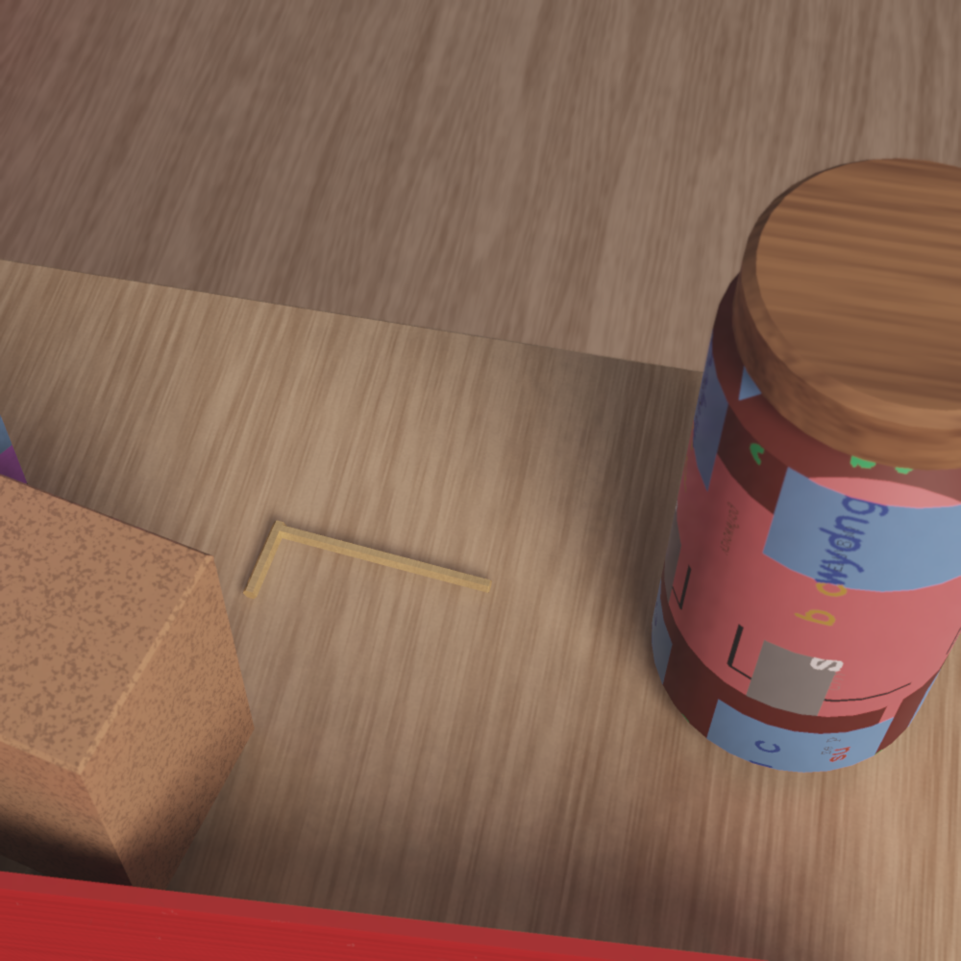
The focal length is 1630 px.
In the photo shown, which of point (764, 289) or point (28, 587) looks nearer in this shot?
point (764, 289)

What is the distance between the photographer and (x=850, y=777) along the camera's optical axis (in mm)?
350

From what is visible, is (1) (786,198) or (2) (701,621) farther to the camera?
(2) (701,621)

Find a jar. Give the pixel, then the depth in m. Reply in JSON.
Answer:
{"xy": [824, 476], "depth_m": 0.260}

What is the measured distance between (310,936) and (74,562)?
0.258 feet

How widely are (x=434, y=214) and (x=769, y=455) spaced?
1381 mm

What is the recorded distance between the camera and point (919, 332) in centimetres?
25.3

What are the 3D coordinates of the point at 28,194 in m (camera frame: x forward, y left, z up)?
(1.626, 0.452, 0.286)

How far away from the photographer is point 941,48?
176.3 centimetres

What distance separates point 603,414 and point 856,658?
0.12 meters

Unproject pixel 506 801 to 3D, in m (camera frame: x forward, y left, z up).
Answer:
(0.346, -0.006, -0.068)

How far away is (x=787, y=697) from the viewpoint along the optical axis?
318mm

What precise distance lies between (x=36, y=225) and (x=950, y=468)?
146.4 cm

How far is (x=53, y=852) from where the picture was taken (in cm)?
31.8

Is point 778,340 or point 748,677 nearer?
point 778,340

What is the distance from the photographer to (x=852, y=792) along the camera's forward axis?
0.35m

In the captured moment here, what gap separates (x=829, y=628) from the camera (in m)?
0.29

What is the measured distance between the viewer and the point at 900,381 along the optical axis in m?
0.25
